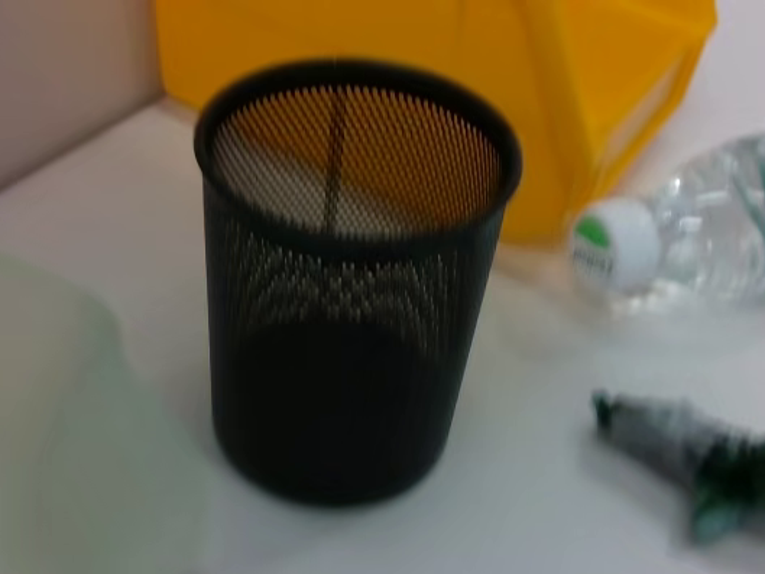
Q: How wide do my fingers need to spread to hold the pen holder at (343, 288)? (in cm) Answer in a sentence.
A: It measures about 7.5cm.
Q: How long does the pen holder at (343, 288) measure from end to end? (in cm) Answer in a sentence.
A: I'd say 12.9cm.
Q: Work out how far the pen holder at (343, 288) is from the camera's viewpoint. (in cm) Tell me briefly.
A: 20.7cm from the camera.
